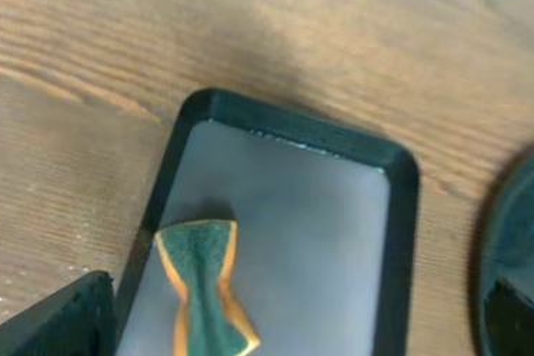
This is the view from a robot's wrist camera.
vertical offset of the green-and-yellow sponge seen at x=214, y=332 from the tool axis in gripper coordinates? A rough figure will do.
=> 16 centimetres down
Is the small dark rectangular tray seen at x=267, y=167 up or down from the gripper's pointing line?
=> Down
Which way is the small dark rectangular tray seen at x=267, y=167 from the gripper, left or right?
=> Left
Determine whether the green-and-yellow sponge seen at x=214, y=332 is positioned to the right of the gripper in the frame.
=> No
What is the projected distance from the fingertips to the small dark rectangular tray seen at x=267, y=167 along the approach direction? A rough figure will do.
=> ~24 centimetres
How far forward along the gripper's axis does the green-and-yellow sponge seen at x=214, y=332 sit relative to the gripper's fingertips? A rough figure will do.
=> ~13 centimetres
